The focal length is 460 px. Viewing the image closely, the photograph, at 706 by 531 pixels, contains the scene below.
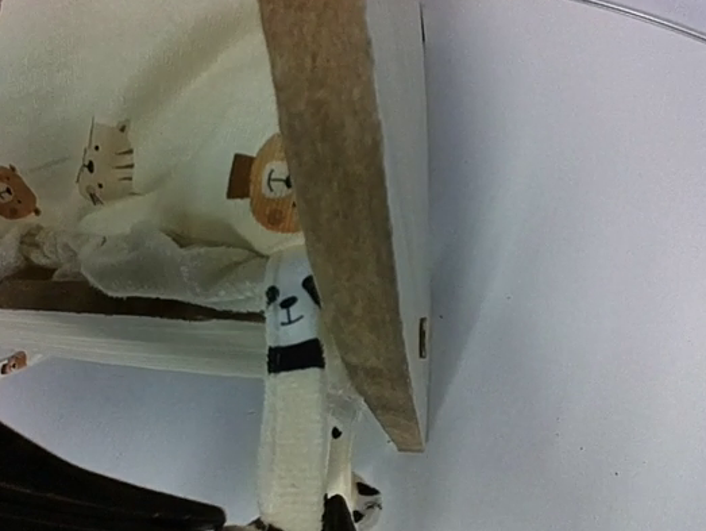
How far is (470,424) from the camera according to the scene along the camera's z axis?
21.3 cm

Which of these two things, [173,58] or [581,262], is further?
[581,262]

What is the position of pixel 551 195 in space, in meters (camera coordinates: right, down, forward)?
(0.124, -0.044, 0.270)

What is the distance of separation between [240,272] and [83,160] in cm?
8.0

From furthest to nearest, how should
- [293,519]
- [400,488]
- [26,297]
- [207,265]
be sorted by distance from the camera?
[400,488] → [26,297] → [207,265] → [293,519]

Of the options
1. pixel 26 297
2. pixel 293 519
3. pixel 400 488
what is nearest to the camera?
pixel 293 519

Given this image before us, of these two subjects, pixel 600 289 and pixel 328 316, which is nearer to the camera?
pixel 328 316

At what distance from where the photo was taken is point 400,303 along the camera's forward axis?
2.85 inches

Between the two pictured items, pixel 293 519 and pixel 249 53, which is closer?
pixel 293 519

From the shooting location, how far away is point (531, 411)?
0.210 m

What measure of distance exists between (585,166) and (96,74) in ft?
0.915

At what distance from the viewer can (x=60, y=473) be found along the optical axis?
69 millimetres

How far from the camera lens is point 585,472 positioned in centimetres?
19.0

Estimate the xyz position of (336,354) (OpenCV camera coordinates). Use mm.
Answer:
(-3, 17, 89)

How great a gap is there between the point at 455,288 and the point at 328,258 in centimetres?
19.5

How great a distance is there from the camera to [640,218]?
251 millimetres

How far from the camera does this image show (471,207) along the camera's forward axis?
27.5 cm

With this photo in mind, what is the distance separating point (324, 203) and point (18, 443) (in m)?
0.072

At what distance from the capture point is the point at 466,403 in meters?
0.218

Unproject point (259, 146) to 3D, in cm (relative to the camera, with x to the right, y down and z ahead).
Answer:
(-2.4, -3.1, 11.6)

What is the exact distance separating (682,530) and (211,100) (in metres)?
0.272

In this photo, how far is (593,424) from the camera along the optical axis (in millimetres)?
200

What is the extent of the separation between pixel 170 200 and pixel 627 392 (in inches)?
8.83
